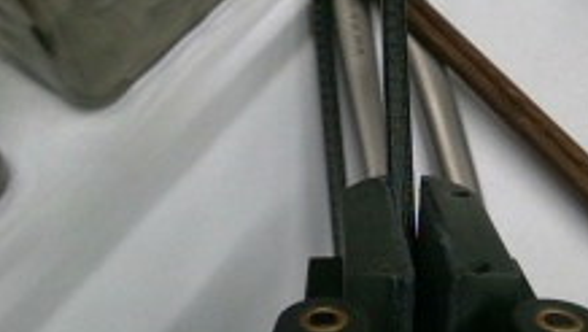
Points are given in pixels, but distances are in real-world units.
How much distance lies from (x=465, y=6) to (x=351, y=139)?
7.3 centimetres

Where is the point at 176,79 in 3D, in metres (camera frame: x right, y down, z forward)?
(-0.035, -0.026, 0.184)

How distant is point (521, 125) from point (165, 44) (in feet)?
0.360

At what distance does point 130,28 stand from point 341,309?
118 millimetres

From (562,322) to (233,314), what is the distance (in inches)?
3.78

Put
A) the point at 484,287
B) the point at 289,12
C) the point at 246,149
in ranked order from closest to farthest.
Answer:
the point at 484,287 < the point at 246,149 < the point at 289,12

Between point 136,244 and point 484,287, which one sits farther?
point 136,244

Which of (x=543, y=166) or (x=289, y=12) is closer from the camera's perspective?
(x=543, y=166)

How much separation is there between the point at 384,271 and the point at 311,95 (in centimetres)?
11.1

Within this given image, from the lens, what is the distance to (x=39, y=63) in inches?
6.45

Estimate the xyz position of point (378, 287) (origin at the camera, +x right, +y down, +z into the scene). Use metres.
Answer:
(0.012, 0.016, 0.078)

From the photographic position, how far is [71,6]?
14.3 centimetres

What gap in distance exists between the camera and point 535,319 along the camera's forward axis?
69mm

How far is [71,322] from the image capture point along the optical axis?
0.148 m

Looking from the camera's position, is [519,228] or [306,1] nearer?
[519,228]

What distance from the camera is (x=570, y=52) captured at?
0.198m

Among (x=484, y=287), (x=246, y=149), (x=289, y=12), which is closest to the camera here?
(x=484, y=287)

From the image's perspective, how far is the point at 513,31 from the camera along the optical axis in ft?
0.663

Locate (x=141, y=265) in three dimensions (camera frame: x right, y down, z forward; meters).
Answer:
(-0.039, 0.026, 0.155)

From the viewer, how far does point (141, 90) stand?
18.1 cm

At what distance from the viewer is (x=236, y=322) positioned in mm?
149

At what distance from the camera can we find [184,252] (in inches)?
6.20

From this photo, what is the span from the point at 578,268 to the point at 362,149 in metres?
0.071
